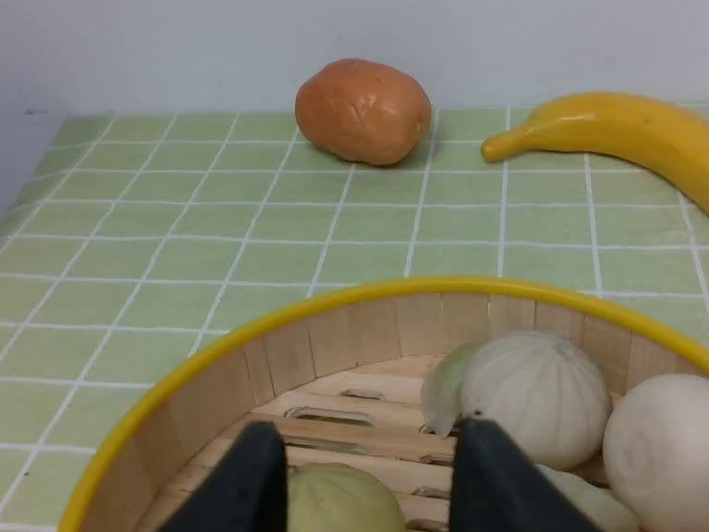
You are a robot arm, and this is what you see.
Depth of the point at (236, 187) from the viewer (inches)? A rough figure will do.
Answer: 19 inches
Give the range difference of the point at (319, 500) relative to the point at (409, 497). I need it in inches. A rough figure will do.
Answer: -2 inches
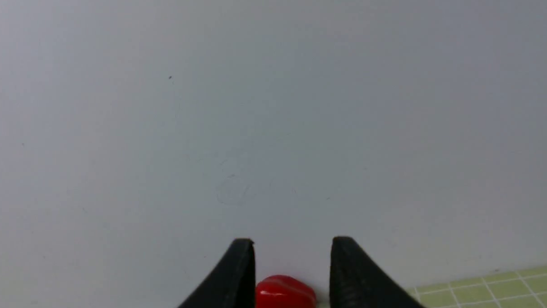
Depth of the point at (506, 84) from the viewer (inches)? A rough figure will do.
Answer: 19 inches
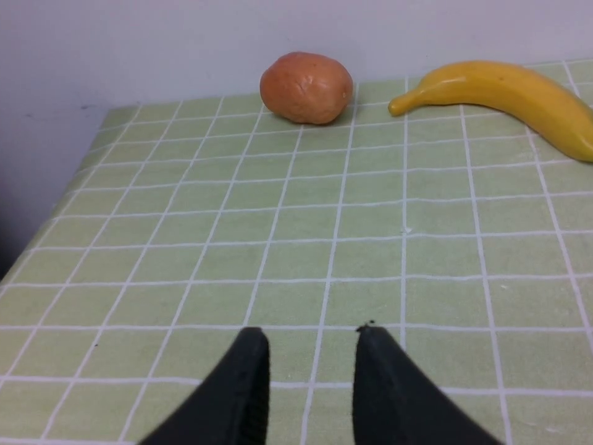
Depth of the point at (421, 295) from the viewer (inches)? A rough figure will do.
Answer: 12 inches
